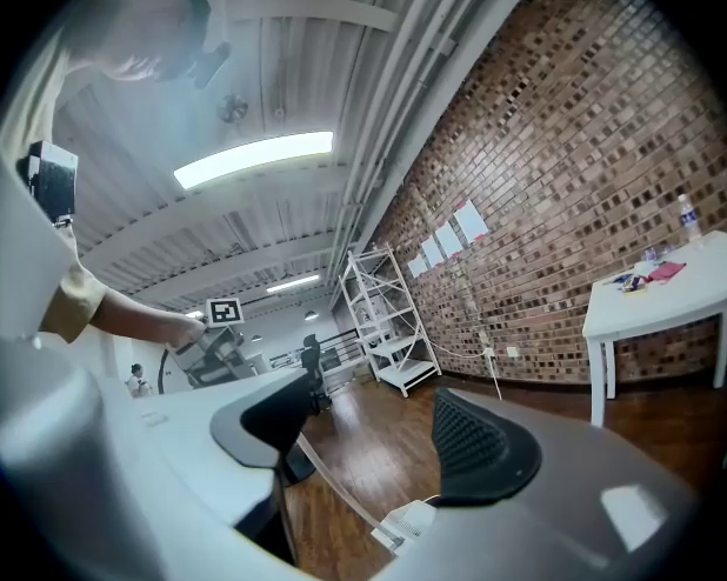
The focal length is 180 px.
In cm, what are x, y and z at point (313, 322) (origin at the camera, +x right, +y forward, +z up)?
(-139.2, 483.1, -90.3)

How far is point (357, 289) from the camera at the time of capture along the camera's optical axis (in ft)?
14.527

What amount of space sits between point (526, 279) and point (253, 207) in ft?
9.880

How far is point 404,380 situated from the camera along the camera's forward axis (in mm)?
2062

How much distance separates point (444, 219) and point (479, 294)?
74.3 centimetres

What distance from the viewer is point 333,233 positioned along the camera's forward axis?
3.430 m

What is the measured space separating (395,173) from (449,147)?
0.811m

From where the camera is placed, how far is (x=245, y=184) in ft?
5.259

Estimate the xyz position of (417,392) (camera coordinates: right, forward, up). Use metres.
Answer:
(0.648, 1.961, -1.246)

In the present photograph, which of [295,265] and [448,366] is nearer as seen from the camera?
[448,366]

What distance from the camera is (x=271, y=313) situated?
4500 millimetres

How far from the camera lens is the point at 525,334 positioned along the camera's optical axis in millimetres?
1029

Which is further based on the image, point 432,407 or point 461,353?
point 461,353

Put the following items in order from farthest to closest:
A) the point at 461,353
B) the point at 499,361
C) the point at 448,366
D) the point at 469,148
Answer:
the point at 448,366 > the point at 461,353 > the point at 499,361 > the point at 469,148

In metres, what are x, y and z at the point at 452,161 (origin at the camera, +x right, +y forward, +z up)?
(0.726, 1.170, 1.054)

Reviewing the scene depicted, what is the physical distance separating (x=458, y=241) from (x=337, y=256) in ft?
9.333

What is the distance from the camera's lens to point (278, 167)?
1.666m

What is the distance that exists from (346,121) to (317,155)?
51.2 centimetres

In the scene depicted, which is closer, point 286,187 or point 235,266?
point 286,187

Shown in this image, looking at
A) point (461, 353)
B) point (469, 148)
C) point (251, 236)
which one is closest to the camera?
point (469, 148)

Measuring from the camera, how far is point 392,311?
9.817 ft

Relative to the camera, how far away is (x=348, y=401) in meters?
2.436

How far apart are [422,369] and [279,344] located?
12.378ft
